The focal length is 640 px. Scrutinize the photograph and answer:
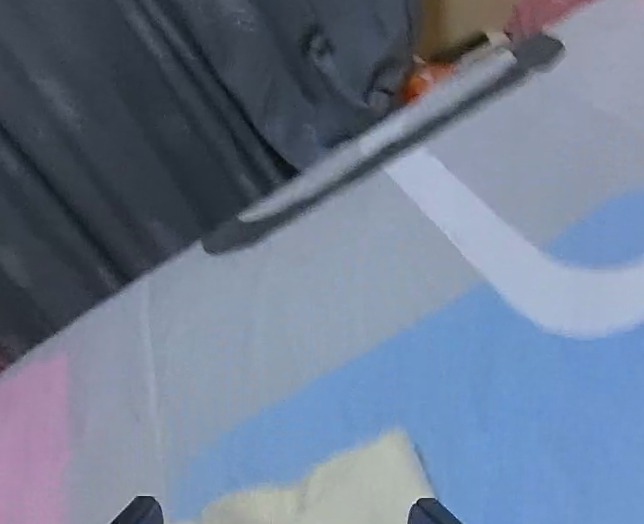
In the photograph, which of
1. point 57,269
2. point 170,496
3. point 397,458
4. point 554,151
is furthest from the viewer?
point 57,269

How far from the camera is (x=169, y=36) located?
107.8 cm

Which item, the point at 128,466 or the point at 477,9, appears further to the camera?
the point at 477,9

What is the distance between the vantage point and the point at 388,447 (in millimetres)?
206

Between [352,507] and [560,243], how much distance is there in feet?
0.432

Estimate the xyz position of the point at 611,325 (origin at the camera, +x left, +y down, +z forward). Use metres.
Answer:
(-0.099, 0.019, 0.208)

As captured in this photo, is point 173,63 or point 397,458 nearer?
point 397,458

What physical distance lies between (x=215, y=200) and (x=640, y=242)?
1099 millimetres

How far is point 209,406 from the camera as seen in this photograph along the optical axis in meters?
0.279

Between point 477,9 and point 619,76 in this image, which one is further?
point 477,9

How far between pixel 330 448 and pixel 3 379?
282 mm

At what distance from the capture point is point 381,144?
1.235ft

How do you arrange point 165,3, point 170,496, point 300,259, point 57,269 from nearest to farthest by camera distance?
point 170,496 < point 300,259 < point 165,3 < point 57,269

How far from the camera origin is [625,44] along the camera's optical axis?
12.82 inches

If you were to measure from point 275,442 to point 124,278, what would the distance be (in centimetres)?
109.4

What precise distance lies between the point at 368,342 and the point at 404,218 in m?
0.075

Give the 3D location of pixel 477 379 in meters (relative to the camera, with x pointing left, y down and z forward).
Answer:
(-0.055, 0.040, 0.221)

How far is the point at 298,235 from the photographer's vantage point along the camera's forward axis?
1.129 feet

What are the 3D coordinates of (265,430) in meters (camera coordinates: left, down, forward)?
(0.022, 0.066, 0.252)

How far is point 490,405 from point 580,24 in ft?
0.894

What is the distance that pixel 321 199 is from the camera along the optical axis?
14.22 inches

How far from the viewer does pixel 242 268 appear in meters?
0.348

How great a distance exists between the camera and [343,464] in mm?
212
